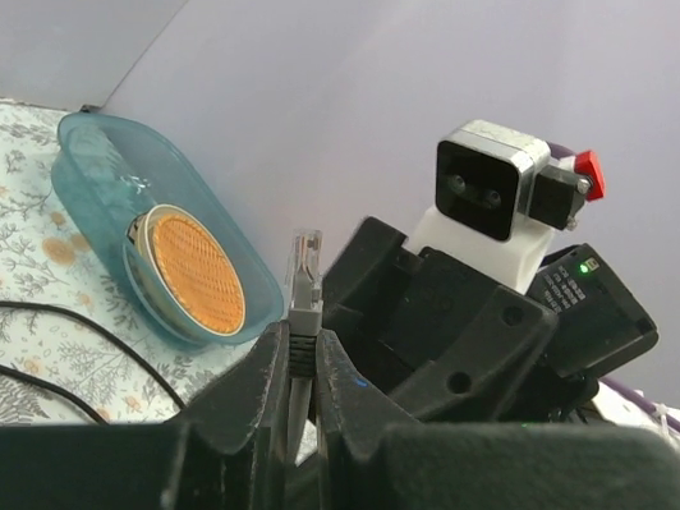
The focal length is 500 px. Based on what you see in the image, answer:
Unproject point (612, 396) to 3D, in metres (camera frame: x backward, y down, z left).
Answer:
(-0.361, 0.101, -0.193)

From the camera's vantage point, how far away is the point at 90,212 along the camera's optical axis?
56.4 centimetres

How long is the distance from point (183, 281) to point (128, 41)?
40.1 cm

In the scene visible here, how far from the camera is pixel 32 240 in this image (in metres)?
0.53

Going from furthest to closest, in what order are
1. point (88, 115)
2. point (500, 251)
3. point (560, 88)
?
point (560, 88)
point (88, 115)
point (500, 251)

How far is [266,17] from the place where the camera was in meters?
0.75

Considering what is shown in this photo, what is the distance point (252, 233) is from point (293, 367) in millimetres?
685

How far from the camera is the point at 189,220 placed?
70.4cm

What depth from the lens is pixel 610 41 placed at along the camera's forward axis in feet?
2.13

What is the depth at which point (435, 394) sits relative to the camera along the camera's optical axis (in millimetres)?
176

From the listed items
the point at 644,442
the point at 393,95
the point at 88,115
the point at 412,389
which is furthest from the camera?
the point at 393,95

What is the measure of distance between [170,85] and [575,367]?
752 mm

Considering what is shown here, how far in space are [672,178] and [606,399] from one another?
0.43 m

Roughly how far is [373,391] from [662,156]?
27.59 inches

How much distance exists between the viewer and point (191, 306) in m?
0.60

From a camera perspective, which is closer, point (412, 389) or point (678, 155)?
point (412, 389)

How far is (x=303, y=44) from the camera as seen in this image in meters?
0.75

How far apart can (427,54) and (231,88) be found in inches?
11.72

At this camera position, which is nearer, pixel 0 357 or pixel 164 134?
pixel 0 357

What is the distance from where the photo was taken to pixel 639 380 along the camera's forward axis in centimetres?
70.6

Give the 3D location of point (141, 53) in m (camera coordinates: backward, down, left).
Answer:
(-0.803, -0.327, 0.322)

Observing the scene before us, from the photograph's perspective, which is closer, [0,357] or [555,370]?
[555,370]

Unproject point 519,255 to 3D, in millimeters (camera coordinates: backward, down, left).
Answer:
(-218, 0, -76)
